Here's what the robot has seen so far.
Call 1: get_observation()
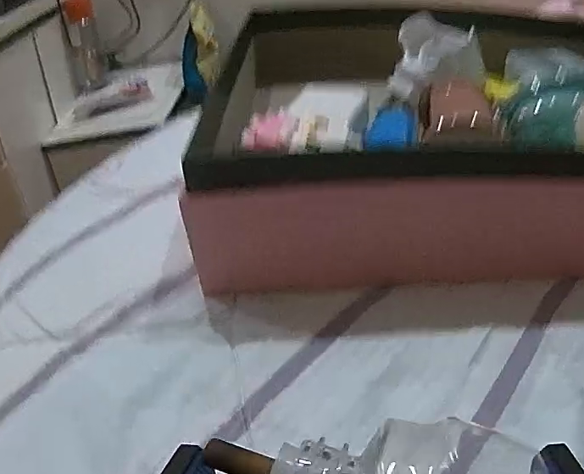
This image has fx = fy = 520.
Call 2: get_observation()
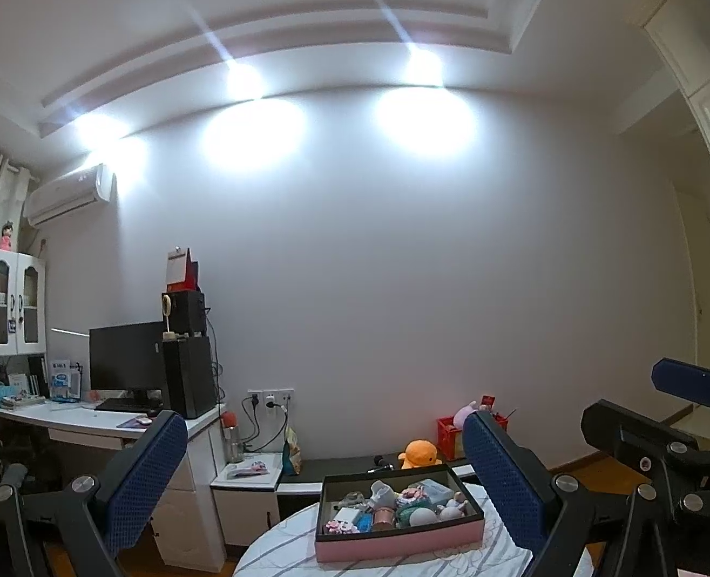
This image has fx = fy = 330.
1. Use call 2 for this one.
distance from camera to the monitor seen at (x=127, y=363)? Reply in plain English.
It's roughly 1.424 m from the lens.
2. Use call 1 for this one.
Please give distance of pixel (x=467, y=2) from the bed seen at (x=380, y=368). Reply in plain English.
Best guess: 1.331 m.
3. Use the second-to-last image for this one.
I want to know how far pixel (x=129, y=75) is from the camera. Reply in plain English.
Somewhere near 1.269 m.
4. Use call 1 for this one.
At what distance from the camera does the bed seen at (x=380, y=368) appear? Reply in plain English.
It's 0.163 m away.
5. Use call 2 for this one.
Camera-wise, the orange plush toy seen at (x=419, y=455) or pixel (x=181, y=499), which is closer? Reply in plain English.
Pixel (x=181, y=499) is closer to the camera.
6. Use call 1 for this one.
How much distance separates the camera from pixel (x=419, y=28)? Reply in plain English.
0.302 m, roughly.
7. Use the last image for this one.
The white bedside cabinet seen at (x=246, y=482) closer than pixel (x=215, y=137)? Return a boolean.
true
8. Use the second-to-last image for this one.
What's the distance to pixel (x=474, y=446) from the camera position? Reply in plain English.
The depth is 0.106 m.
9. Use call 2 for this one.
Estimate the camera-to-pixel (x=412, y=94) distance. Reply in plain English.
Looks like 1.891 m.
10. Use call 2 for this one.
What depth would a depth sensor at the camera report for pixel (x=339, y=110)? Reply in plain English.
The depth is 1.846 m.
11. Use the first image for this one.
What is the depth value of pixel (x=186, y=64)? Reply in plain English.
Roughly 1.167 m from the viewpoint.
